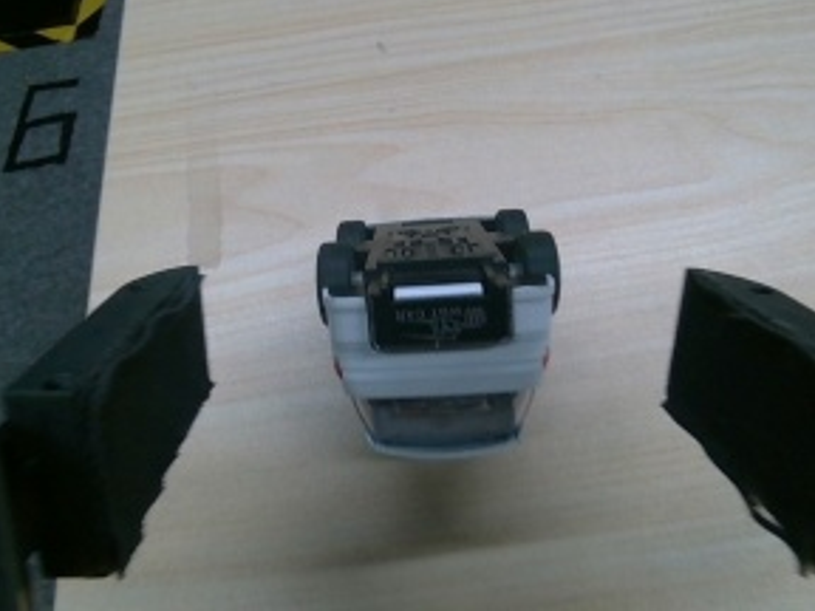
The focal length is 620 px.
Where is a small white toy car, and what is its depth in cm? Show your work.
Position in the image: (437, 287)
Opposite edges: (332, 344), (547, 329)
Span in the image = sqrt((547 - 332)**2 + (344 - 329)**2) = 216 px
Real span ~ 3.5 cm
Depth = focal length * real span / span in the image = 620 * 3.5 / 216 = 10.0 cm
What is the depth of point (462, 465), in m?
0.14
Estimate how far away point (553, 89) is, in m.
0.19
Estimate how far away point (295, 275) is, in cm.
16.3
